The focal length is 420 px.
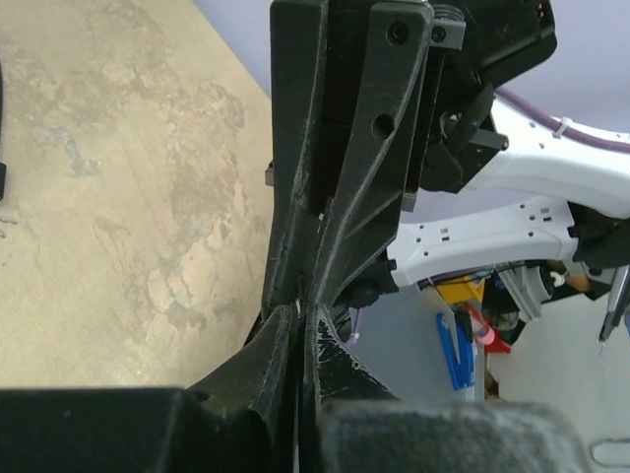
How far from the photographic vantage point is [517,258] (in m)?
0.445

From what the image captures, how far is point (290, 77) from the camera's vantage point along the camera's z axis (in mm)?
166

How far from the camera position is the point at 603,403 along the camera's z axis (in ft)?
7.759

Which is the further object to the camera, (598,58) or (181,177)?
(598,58)

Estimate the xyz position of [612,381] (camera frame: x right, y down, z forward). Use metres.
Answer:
(1.760, 0.859, 2.425)

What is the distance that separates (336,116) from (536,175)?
0.225 metres

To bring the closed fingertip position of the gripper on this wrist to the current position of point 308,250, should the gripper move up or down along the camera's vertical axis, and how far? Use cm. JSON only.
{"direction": "up", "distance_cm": 2.1}

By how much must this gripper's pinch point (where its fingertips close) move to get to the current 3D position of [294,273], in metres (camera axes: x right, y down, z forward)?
(-0.004, -0.012, 0.017)

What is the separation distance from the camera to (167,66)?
54.9 cm

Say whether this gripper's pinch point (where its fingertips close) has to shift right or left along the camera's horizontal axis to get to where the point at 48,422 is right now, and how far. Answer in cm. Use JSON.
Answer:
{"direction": "left", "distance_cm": 1.6}

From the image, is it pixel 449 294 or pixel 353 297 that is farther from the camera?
pixel 449 294

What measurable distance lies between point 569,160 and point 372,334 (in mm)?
431

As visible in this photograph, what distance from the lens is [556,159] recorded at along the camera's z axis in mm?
315

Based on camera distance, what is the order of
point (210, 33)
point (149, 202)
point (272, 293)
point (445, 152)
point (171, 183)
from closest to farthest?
point (272, 293) < point (445, 152) < point (149, 202) < point (171, 183) < point (210, 33)

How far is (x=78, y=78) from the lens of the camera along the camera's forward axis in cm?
44.3

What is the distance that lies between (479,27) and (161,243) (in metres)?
0.358

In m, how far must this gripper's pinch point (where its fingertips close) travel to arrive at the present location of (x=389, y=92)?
0.086

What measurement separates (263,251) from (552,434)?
1.770 ft

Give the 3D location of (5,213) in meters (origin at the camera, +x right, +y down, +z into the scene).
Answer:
(-0.251, -0.019, 0.347)

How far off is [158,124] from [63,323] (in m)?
0.256

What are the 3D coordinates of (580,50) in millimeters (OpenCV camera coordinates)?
(357, -249, 557)

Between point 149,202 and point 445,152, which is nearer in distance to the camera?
point 445,152

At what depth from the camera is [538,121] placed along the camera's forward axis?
0.328m

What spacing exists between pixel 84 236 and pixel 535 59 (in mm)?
384

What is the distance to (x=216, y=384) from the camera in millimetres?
79

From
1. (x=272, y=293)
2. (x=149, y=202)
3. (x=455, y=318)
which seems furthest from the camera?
(x=455, y=318)

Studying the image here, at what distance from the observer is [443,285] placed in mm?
909
